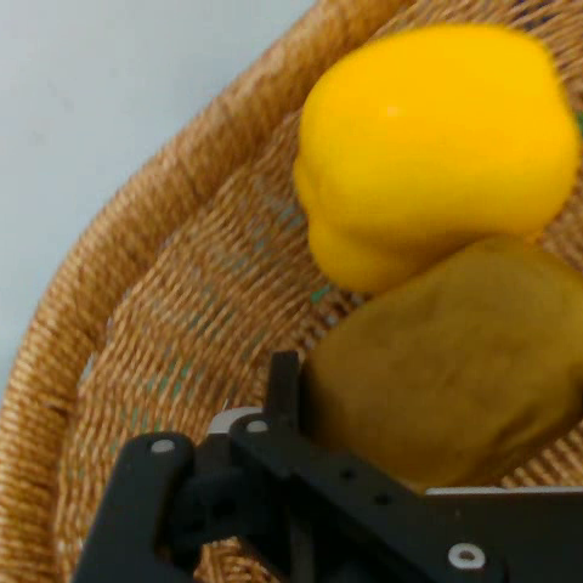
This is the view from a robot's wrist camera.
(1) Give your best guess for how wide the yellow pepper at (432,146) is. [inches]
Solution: Best guess: 2.9 inches.
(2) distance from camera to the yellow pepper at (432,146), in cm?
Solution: Roughly 17.6 centimetres.
